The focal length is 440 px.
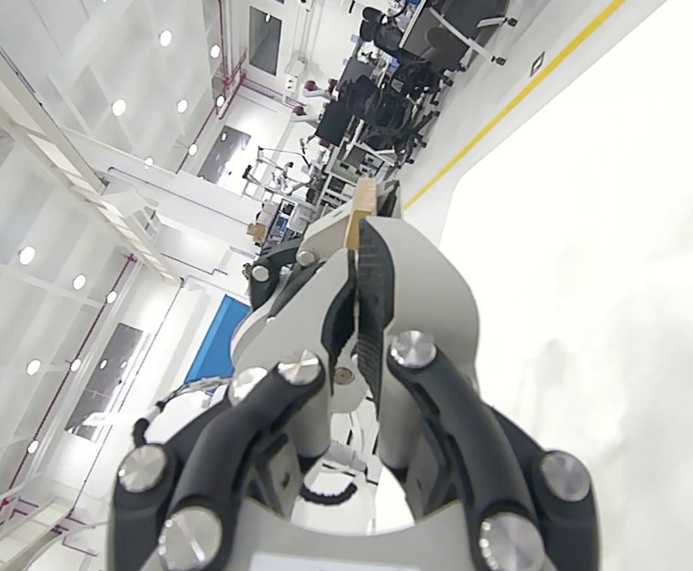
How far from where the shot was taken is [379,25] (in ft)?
13.814

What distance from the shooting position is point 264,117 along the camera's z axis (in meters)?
6.134

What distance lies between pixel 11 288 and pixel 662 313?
5319 millimetres

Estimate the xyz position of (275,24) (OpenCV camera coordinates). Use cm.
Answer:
(-96.9, -368.9, 579.9)

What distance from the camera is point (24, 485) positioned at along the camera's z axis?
5341 millimetres

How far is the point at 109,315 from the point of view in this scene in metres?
5.991

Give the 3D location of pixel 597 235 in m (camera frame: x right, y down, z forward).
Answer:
(0.194, -0.039, 0.334)

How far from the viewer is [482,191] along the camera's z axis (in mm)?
579

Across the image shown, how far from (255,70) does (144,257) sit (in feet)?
10.432

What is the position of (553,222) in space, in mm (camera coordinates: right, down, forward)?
(191, -58, 397)

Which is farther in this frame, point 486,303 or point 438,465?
point 486,303

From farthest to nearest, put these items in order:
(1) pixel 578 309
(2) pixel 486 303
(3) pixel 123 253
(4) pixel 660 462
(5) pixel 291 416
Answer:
(3) pixel 123 253
(2) pixel 486 303
(1) pixel 578 309
(4) pixel 660 462
(5) pixel 291 416

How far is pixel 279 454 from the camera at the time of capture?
8.1 cm

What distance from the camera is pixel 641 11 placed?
5.202 ft

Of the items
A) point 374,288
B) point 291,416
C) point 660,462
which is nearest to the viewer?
point 291,416

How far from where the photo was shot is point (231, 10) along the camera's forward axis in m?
5.684

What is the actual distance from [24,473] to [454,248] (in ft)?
22.305

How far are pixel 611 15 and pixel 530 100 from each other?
56.5 cm

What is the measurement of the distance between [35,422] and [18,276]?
231.1cm

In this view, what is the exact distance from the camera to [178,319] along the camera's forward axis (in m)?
6.193

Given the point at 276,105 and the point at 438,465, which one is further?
the point at 276,105

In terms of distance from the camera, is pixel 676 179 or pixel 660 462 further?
pixel 676 179

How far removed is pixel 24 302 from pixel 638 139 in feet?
18.244
